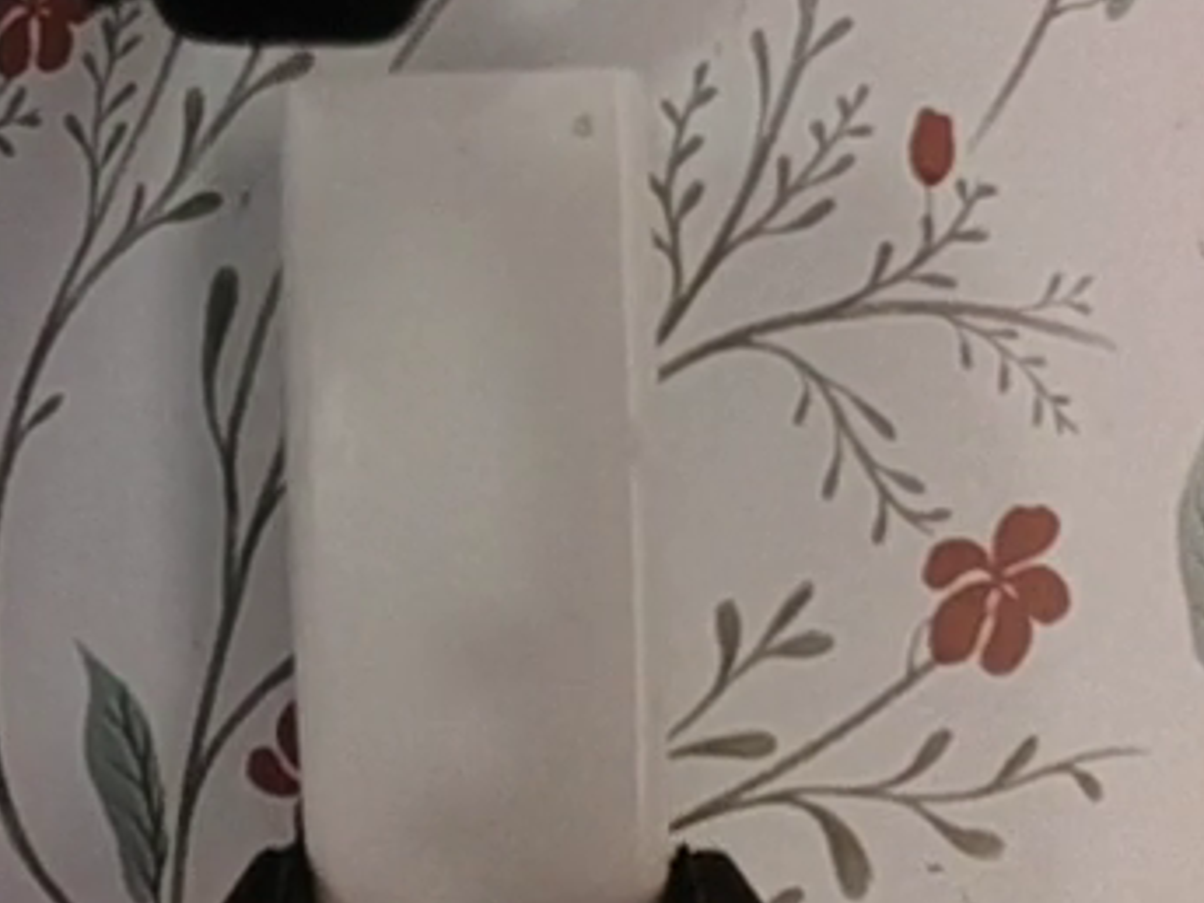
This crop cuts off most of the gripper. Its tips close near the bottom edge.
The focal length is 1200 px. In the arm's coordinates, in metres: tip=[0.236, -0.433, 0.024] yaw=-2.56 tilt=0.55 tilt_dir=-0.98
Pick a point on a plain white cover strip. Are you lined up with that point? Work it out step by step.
Plain white cover strip: at (467, 222)
Going straight down, the gripper lands at: (494, 899)
Error right in the image ≈ -0.001 m
Error up in the image ≈ 0.056 m
Image right, in the arm's axes = (cos(yaw), sin(yaw)) = (cos(-2.56), sin(-2.56)) = (-0.836, -0.549)
Image up, in the arm's axes = (-sin(yaw), cos(yaw)) = (0.549, -0.836)
Move = error right * image right + error up * image up = -0.001 * (-0.836, -0.549) + 0.056 * (0.549, -0.836) = (0.032, -0.046) m
Target = tip + move = (0.236, -0.433) + (0.032, -0.046) = (0.268, -0.479) m
Distance to move = sqrt(0.032^2 + (-0.046)^2) = 0.056 m
Lined up (within 0.02 m)? 0.056 >= 0.02, so no
